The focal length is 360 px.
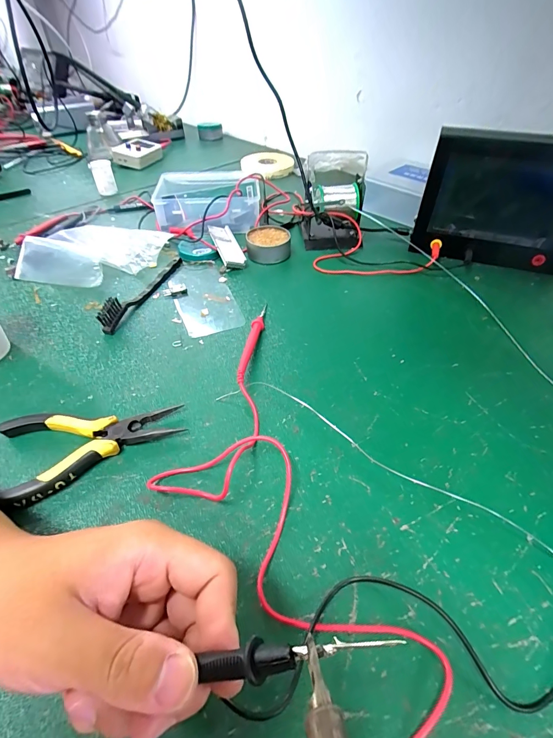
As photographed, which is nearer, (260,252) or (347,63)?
(260,252)

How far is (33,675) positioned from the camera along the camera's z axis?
13.5 cm

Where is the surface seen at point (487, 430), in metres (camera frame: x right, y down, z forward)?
(0.188, 0.055, 0.320)

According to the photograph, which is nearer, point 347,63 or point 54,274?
point 54,274

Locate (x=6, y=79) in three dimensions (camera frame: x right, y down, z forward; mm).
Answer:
(-915, -983, 1221)

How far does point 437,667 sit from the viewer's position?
0.684 ft

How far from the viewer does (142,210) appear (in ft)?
2.07

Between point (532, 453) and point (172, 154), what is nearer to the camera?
point (532, 453)

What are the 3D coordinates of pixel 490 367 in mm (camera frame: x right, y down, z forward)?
(222, -1, 373)

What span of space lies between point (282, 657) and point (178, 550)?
0.207 ft

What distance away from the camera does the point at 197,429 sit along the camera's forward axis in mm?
322

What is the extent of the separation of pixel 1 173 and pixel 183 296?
0.66 meters

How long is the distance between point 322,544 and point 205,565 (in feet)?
0.39

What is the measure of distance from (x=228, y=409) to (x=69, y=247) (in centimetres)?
35.6

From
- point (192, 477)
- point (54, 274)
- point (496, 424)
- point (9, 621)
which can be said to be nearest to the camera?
point (9, 621)

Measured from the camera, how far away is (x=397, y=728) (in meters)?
0.19

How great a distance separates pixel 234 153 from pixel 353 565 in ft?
3.33

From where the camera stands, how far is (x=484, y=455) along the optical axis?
0.30 meters

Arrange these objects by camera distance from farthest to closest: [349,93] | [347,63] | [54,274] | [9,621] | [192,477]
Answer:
[349,93] > [347,63] > [54,274] > [192,477] > [9,621]

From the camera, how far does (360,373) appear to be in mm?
370

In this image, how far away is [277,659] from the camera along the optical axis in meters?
0.13

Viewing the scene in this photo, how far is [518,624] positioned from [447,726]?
7.3 centimetres

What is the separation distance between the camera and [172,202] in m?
0.55
